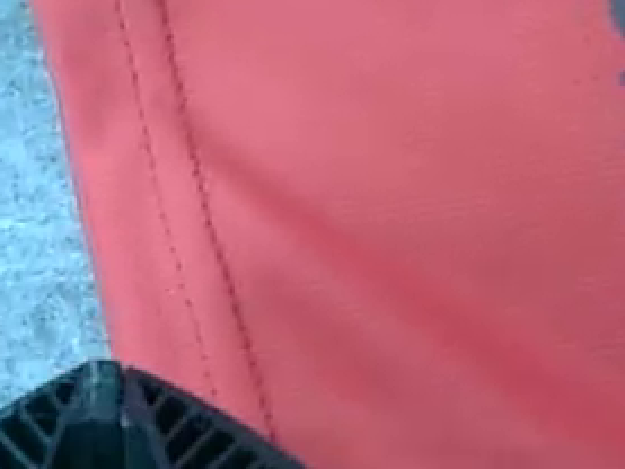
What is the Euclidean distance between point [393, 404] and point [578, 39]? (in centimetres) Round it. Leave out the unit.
5
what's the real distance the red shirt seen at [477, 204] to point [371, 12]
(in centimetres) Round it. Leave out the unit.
3
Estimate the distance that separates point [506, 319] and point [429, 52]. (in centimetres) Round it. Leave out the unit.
4
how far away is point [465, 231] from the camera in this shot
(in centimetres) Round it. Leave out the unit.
14
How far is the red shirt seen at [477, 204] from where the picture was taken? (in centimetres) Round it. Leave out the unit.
14
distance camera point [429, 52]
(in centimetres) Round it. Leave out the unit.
14
